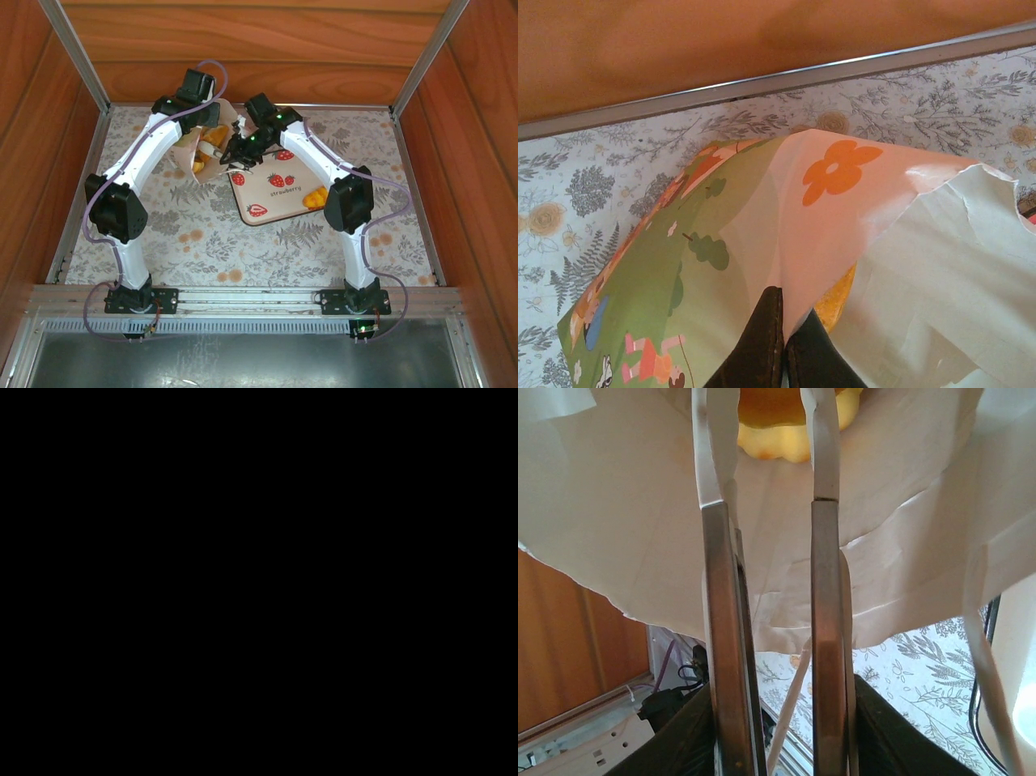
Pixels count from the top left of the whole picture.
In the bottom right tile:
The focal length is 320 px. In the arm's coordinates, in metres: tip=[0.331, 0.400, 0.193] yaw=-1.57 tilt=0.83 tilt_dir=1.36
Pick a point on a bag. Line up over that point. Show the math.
Bag: pixel (906, 485)
Spot straight below the gripper: (970, 575)
Offset right in the picture ≈ -0.050 m
Offset up in the picture ≈ 0.057 m
Picture right, in the arm's axes = (cos(yaw), sin(yaw)) = (cos(-1.57), sin(-1.57)) = (0.001, -1.000)
Picture up, in the arm's axes = (-sin(yaw), cos(yaw)) = (1.000, 0.001)
Move = offset right × picture right + offset up × picture up = -0.050 × (0.001, -1.000) + 0.057 × (1.000, 0.001) = (0.057, 0.050) m
Goal = tip + move = (0.331, 0.400) + (0.057, 0.050) = (0.388, 0.450) m
Length of the move = √(0.057² + 0.050²) = 0.076 m
Lined up already (within 0.02 m)? 0.076 ≥ 0.02, so no
